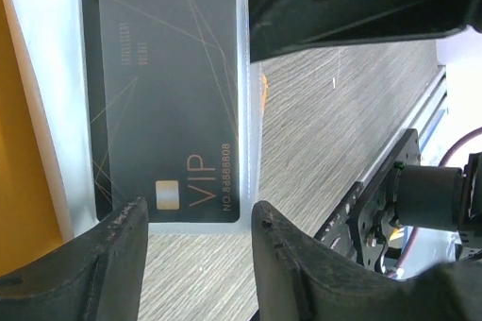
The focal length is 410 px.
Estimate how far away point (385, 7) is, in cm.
14.4
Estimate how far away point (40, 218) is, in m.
0.141
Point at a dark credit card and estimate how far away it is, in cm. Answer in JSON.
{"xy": [158, 25], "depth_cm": 14.0}
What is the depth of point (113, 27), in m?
0.141
